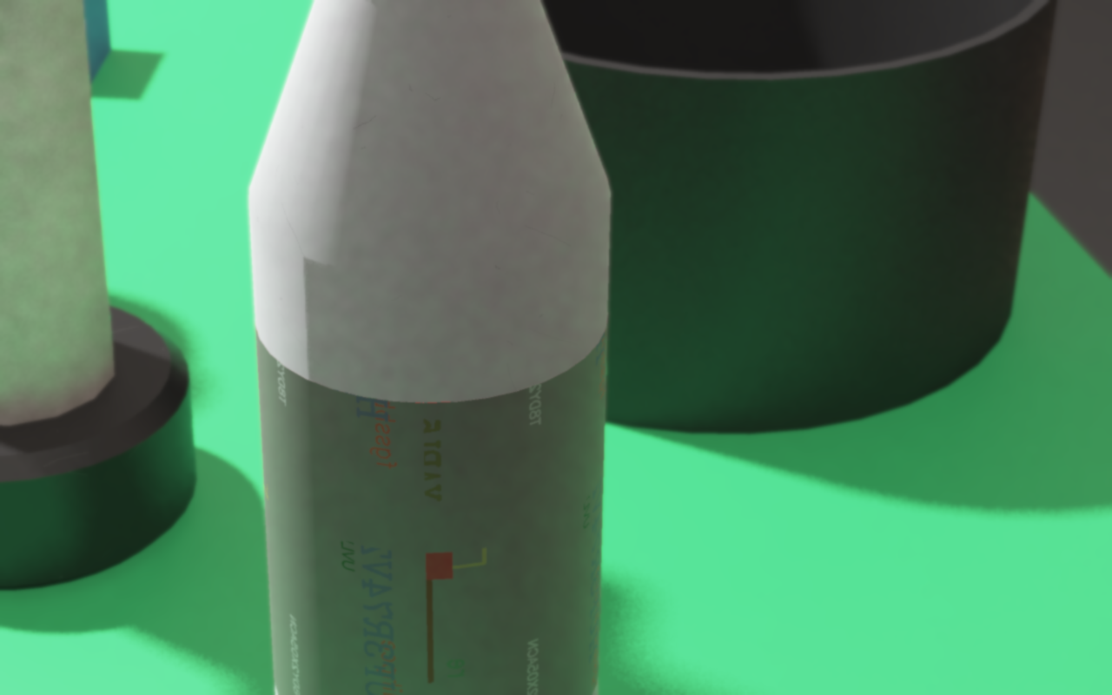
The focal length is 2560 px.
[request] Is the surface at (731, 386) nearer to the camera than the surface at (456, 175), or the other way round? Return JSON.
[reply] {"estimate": "surface at (456, 175)"}
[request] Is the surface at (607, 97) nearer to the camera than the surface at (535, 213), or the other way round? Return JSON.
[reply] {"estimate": "surface at (535, 213)"}
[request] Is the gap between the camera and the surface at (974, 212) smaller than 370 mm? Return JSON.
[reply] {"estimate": false}
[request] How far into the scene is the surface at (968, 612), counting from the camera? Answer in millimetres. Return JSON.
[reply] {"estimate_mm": 559}
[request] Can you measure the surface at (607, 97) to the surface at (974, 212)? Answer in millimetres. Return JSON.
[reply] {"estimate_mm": 100}
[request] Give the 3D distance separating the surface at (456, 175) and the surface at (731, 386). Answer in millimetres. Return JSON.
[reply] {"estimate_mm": 227}
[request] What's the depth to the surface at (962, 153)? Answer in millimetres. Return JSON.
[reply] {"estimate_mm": 603}
